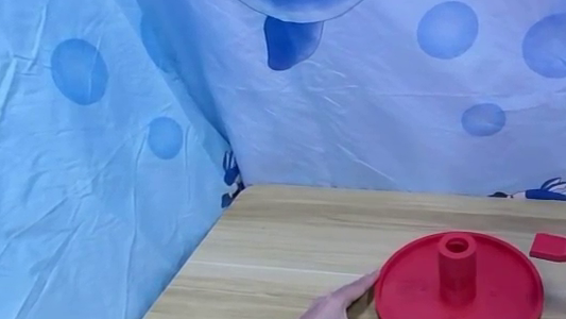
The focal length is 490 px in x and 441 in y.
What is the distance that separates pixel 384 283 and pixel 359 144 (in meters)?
0.239

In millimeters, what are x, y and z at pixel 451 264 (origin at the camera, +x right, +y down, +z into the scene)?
(176, 126, 501)

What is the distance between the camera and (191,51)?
75.2cm

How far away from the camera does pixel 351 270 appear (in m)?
0.635

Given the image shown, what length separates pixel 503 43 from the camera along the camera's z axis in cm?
55.0

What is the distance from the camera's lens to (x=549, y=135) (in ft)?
1.925

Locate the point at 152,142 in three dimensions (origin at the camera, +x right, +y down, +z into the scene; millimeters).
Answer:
(-154, -22, 690)

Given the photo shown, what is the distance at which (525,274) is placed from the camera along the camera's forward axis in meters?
0.536

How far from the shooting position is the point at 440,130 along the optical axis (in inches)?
25.60

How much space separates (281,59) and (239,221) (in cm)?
27.3

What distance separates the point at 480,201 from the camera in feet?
2.247

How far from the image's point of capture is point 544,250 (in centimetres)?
46.2

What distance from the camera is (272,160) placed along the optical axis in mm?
810

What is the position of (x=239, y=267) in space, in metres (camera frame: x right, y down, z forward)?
(-0.054, 0.158, 0.684)

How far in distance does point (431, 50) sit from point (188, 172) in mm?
380
